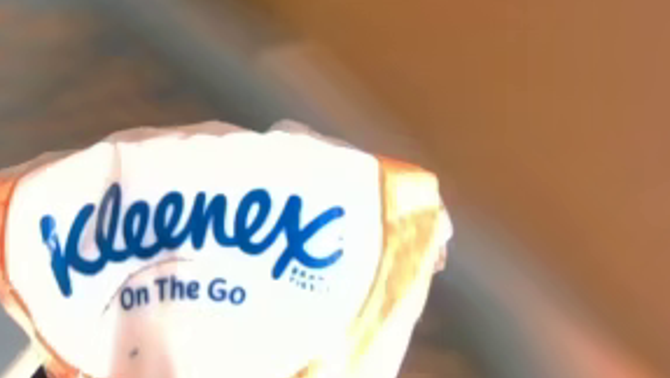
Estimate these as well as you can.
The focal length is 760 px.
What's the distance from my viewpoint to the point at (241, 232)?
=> Somewhere near 7.2cm.
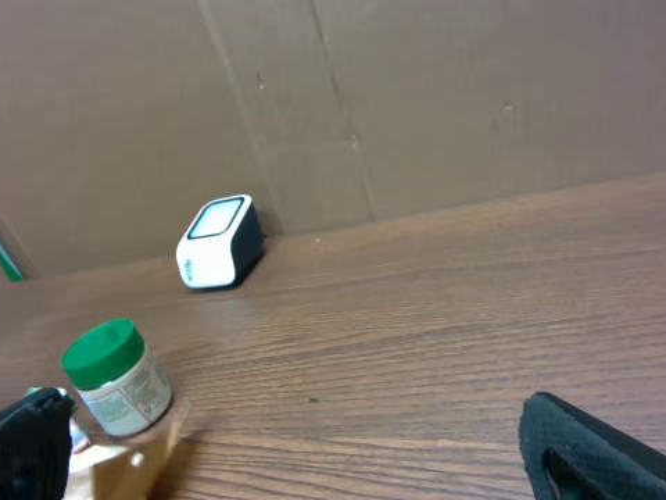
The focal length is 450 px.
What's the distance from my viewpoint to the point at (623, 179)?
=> Somewhere near 53.8cm.
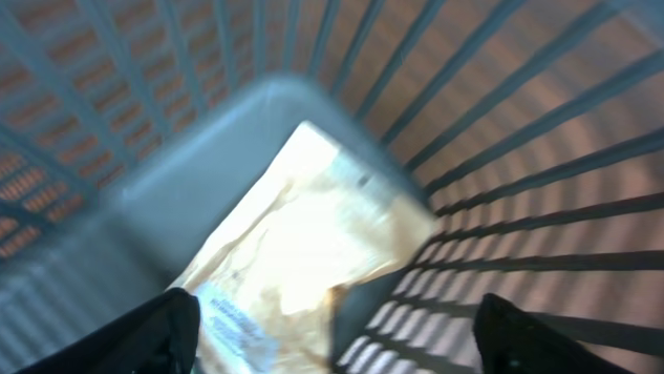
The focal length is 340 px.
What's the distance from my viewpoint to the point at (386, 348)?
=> Somewhere near 22.8cm.
